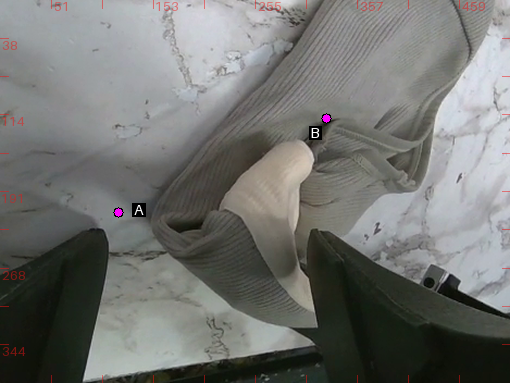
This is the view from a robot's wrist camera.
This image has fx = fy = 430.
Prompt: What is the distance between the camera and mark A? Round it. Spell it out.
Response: fifteen centimetres

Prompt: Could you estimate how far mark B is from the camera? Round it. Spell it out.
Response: seventeen centimetres

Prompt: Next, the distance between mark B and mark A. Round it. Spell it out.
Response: nine centimetres

